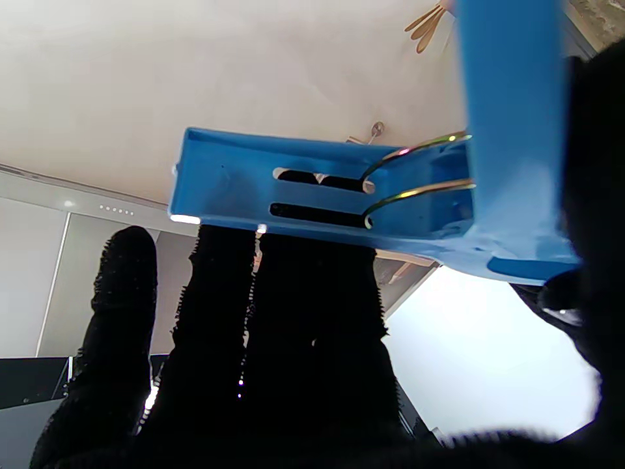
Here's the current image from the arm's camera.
**Question:** How far off is point (40, 322) from whoever took this picture? Use m. Round it. Return JSON.
**Answer:** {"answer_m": 0.72}

**Question:** How far off is point (284, 121) from whoever took this picture? Use m. Round it. Return JSON.
**Answer:** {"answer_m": 0.68}

**Question:** How far off is point (121, 185) from whoever took this picture? Use m. Round it. Return JSON.
**Answer:** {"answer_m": 0.62}

**Question:** How far off is point (76, 69) from whoever took this picture? Use m. Round it. Return JSON.
**Answer:** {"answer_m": 0.48}

**Question:** How far off is point (312, 40) from whoever took this picture? Use m. Round it. Return JSON.
**Answer:** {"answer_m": 0.60}

**Question:** How far off is point (259, 35) from whoever took this picture? Use m. Round it. Return JSON.
**Answer:** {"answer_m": 0.56}

**Question:** Guess how far point (132, 124) is from the lens. Use m. Round it. Return JSON.
**Answer:** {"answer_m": 0.56}

